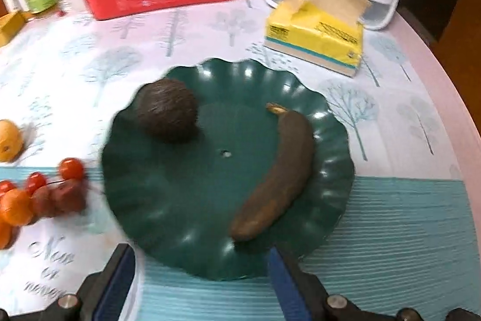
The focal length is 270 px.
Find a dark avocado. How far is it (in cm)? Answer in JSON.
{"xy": [167, 110], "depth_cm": 22.5}
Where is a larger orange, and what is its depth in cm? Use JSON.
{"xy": [4, 139], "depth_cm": 25.0}
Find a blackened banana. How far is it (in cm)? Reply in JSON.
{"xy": [276, 179], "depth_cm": 20.5}
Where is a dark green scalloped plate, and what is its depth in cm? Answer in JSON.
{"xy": [200, 227], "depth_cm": 21.8}
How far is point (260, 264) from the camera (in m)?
0.187
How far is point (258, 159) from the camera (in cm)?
24.4
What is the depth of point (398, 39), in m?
0.348
